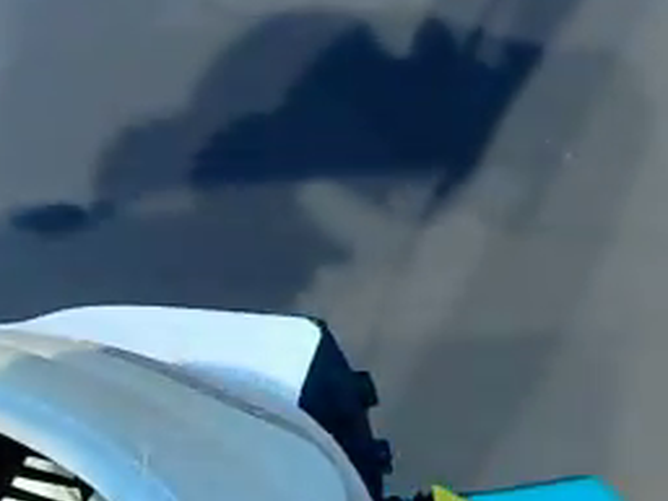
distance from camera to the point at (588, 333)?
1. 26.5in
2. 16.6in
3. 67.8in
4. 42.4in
2
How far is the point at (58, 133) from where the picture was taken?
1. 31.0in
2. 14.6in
2
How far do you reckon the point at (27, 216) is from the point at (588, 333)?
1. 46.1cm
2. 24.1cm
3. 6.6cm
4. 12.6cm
1
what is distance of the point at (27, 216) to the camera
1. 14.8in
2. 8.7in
1
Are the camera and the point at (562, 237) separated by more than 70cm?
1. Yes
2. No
2
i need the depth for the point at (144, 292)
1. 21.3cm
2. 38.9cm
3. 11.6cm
2
